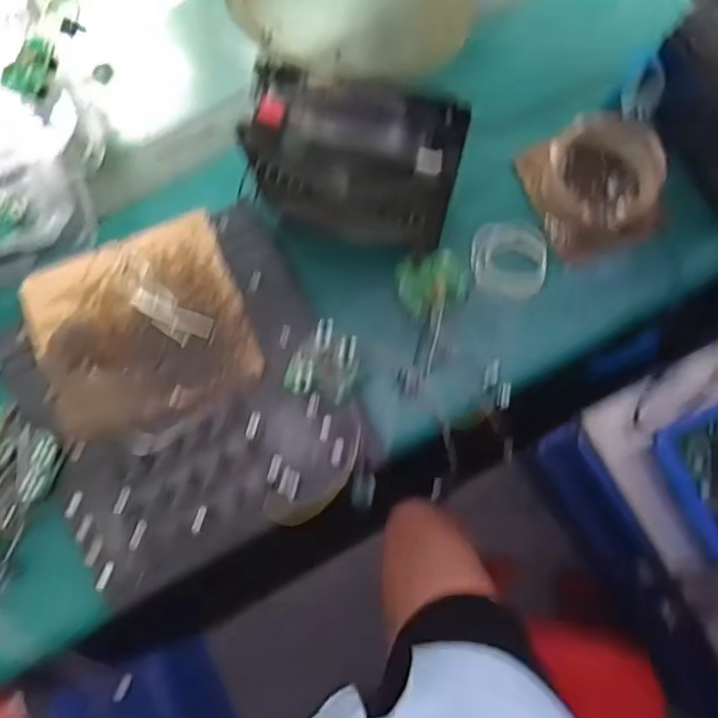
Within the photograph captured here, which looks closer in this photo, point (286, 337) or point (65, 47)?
point (286, 337)

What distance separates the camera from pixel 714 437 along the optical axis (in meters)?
0.672

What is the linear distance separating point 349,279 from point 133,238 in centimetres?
18.2

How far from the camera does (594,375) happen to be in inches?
24.44

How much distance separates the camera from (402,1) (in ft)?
1.527

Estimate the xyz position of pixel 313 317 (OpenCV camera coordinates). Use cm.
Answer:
(-3.6, -3.3, 48.6)

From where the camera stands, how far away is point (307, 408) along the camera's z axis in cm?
47.0

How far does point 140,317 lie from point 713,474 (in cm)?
60.1

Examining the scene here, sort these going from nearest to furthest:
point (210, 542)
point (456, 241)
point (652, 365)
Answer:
point (210, 542)
point (456, 241)
point (652, 365)

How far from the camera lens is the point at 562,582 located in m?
0.954

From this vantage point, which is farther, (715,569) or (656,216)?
(715,569)

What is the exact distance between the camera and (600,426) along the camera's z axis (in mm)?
688

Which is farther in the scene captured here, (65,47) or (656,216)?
(65,47)

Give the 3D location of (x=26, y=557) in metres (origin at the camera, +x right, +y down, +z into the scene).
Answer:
(-0.260, 0.156, 0.485)

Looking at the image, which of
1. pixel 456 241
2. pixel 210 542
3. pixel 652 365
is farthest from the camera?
pixel 652 365

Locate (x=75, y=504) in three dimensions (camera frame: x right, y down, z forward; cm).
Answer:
(-21.5, 11.0, 47.0)

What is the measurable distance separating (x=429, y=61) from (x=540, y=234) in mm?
160

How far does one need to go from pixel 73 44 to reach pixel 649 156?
490 millimetres

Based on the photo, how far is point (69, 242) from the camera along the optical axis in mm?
509

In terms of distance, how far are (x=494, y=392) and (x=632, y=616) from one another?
18.74 inches

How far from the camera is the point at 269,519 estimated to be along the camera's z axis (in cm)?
46.0

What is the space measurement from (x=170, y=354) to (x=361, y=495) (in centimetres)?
18.4

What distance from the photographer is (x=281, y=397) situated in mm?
472
